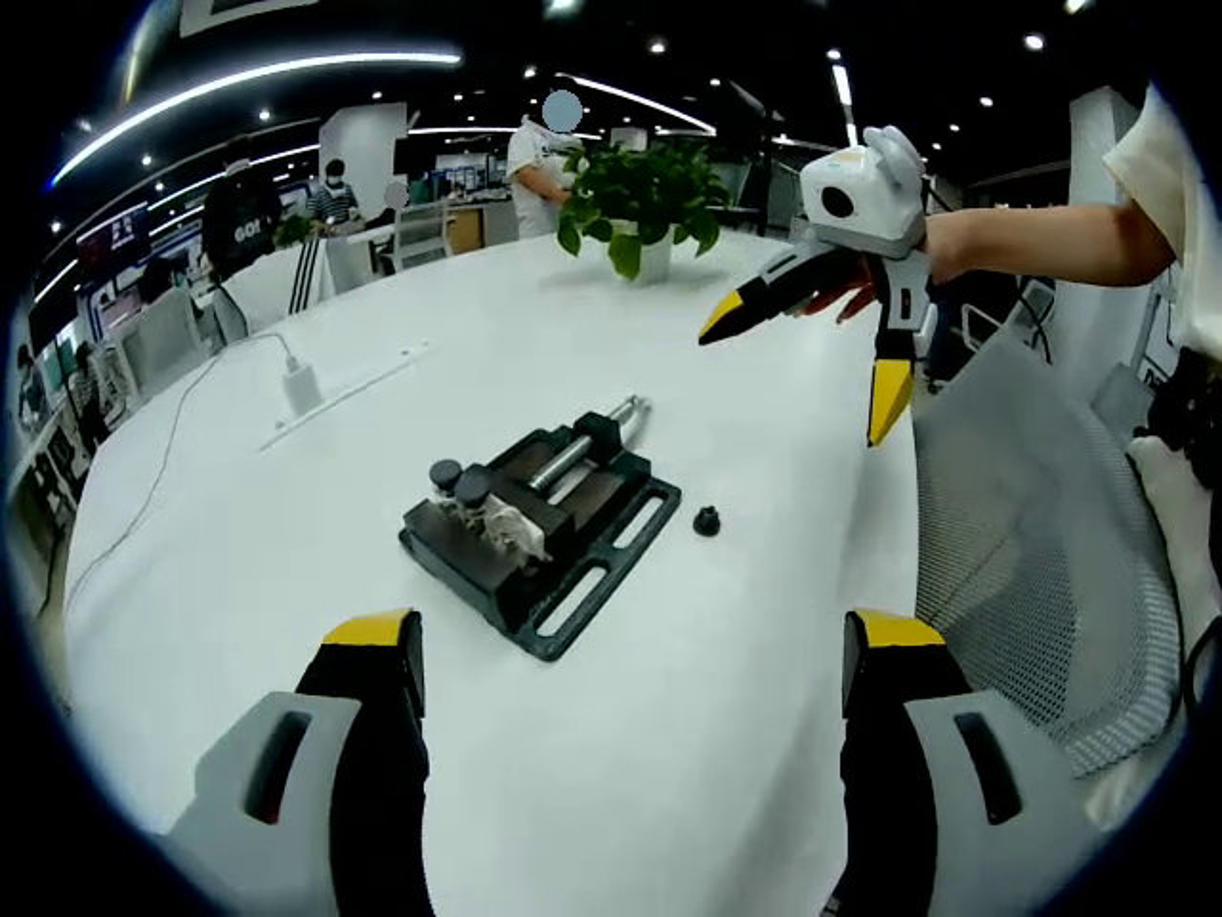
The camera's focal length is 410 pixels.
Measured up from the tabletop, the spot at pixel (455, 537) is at 1.7 in.
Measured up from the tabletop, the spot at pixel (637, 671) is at 0.0 in.
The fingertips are 3.2 in off the tabletop.
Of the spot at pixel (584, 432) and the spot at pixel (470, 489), the spot at pixel (470, 489) is higher.
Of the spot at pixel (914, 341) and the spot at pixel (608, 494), the spot at pixel (914, 341) is higher.
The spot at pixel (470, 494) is 2.4 in above the tabletop.
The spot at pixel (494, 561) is 1.7 in above the tabletop.
